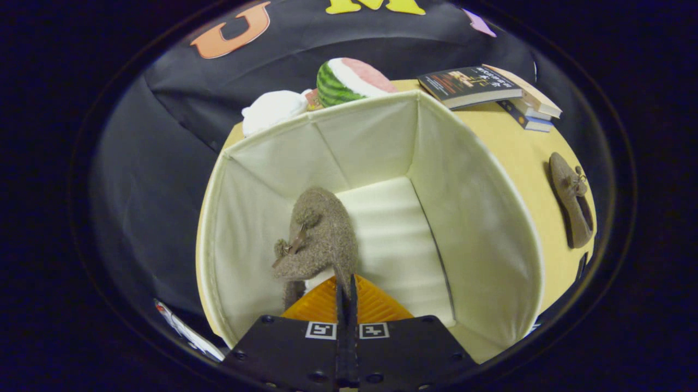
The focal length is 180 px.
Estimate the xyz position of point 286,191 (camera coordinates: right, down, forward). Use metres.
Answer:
(-0.094, -0.012, 0.232)

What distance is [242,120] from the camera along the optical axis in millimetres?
557

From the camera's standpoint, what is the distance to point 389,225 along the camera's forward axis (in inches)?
9.38

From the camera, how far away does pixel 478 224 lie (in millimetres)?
106

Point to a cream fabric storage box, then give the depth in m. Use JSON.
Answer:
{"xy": [480, 217], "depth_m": 0.102}

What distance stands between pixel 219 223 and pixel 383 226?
200 mm

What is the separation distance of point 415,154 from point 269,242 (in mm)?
211

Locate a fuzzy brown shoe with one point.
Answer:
[322, 234]

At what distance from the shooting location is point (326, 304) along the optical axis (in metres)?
0.090

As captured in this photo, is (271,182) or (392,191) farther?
(392,191)

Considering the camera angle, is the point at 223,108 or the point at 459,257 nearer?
the point at 459,257

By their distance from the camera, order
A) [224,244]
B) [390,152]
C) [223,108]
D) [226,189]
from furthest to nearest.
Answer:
[223,108], [390,152], [226,189], [224,244]

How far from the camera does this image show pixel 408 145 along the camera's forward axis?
0.187 metres

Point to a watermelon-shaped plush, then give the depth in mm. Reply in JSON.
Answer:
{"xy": [351, 81], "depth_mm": 227}

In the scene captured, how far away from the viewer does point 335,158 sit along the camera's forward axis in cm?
19.1

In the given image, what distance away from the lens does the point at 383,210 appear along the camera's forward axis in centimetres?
25.0

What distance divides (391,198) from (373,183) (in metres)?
0.039

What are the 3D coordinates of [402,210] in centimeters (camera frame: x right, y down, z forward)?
(6.9, 1.8, 24.3)

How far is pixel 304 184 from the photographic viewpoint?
0.752 feet

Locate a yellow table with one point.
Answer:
(523,157)

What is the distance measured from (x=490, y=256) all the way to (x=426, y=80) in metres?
0.505
